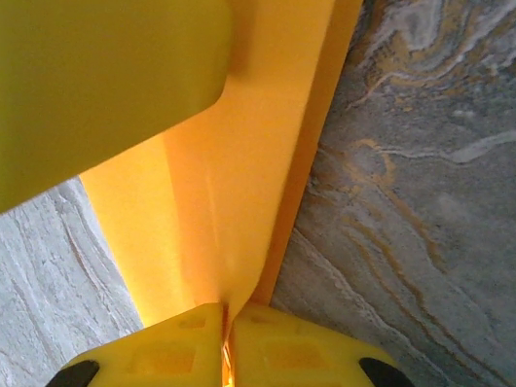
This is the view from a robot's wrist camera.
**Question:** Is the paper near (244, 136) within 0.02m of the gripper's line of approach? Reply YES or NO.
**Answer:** NO.

